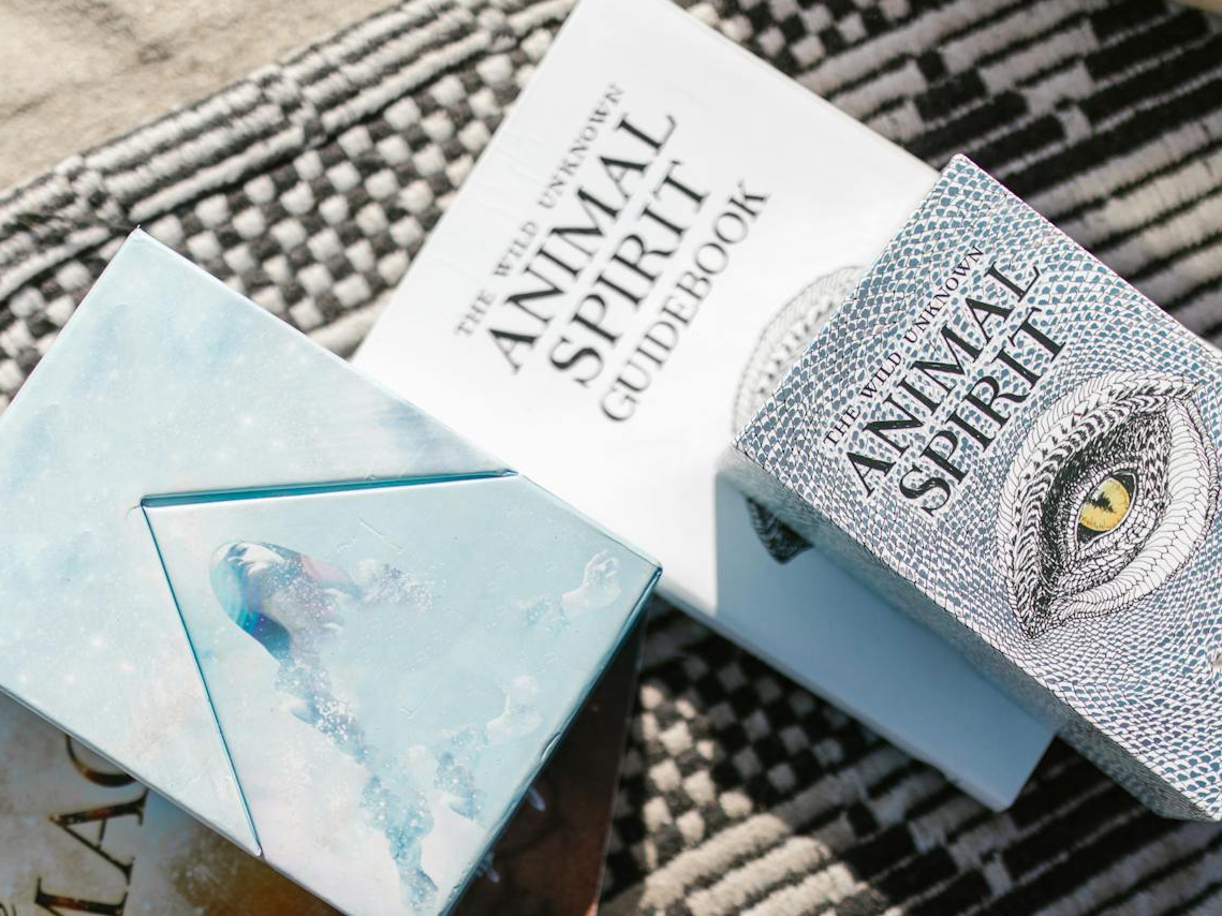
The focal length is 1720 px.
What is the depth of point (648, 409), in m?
0.410
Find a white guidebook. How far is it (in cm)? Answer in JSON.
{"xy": [685, 344], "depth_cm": 41.0}
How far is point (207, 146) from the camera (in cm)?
42.7
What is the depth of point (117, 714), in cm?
35.4
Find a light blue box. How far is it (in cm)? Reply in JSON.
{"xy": [269, 590], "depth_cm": 35.5}
